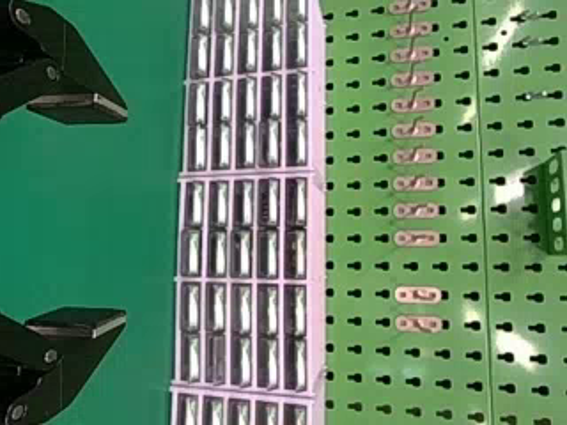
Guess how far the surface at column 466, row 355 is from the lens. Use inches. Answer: The camera is 25.3 inches from the surface at column 466, row 355.
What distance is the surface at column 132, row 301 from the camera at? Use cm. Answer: Looks like 51.0 centimetres.
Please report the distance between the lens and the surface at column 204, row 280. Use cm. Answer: Approximately 59.8 centimetres.
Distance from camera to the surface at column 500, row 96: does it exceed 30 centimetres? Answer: yes
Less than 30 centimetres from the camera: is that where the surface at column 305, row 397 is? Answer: no
